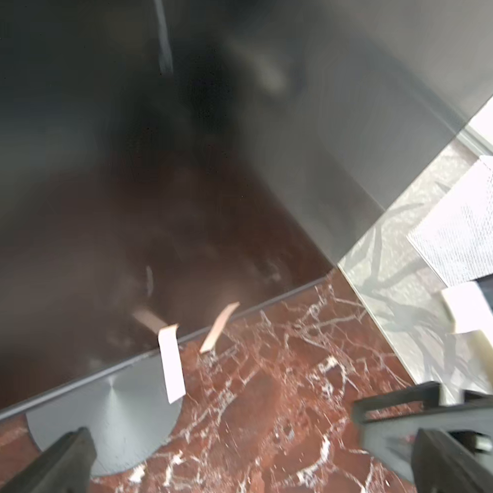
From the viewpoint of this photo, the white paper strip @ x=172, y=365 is 13.0 inches away.
